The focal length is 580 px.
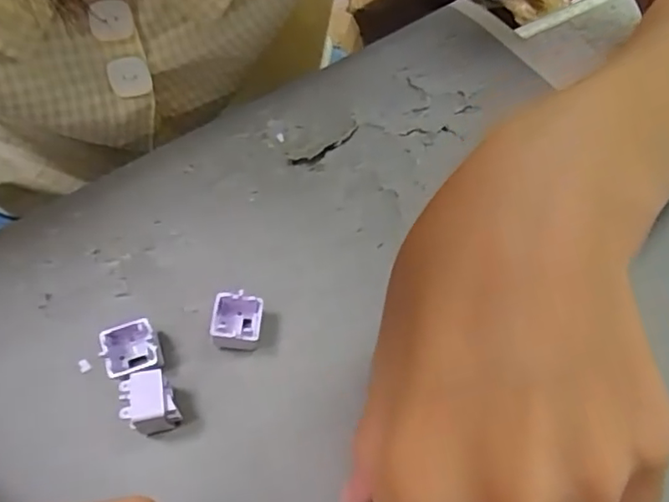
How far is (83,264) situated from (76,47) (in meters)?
0.115

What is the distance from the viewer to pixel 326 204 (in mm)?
294

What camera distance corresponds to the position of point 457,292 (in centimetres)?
13.8

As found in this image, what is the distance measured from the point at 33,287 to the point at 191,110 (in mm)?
151

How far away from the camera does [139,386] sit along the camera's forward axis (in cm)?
22.5

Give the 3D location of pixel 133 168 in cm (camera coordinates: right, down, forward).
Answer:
(-11.2, -4.6, 33.0)

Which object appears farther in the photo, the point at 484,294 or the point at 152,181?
the point at 152,181

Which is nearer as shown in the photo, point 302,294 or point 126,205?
point 302,294

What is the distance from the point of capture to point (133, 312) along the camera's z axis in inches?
10.47

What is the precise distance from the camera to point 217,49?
1.066ft

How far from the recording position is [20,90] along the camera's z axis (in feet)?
0.966

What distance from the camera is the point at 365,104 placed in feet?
1.079

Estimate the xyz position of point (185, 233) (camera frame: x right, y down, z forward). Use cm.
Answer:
(-7.3, -0.9, 28.8)

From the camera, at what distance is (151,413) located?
8.66 inches

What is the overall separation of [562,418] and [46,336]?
0.226 metres

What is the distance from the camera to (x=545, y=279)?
136 mm

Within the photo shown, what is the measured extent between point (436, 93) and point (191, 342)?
0.189 metres

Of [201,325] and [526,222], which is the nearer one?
[526,222]

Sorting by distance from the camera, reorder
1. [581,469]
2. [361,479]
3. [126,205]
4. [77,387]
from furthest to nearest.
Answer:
[126,205], [77,387], [361,479], [581,469]

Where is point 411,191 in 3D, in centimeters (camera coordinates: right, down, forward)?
(3.8, -3.0, 28.9)

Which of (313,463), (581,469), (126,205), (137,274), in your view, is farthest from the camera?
(126,205)

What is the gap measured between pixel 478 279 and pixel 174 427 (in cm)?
15.5

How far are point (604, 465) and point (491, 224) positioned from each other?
5.9cm
